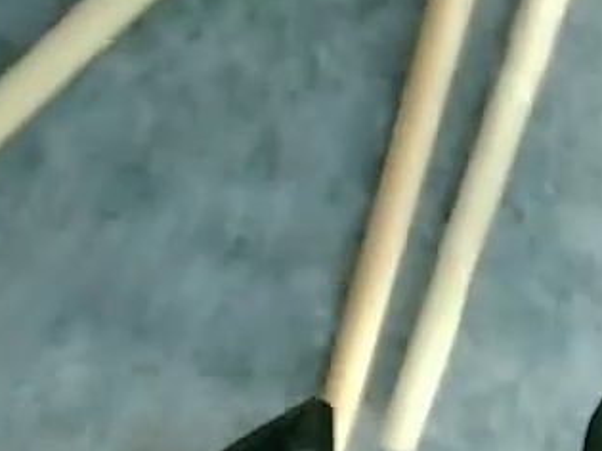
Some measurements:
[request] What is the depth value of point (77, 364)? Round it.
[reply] About 5 inches.
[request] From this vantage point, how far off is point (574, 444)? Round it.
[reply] 5 inches from the camera.
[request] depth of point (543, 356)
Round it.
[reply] Estimated at 5 inches.
